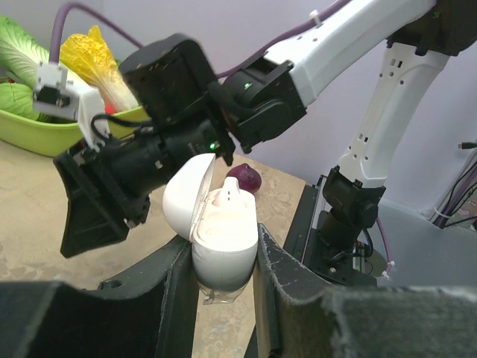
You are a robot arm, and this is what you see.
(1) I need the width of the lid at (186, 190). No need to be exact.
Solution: 16 millimeters
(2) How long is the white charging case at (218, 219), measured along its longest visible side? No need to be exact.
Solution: 55 millimeters
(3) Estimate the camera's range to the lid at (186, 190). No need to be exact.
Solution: 111 millimeters
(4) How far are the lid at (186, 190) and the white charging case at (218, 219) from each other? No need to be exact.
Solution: 17 millimeters
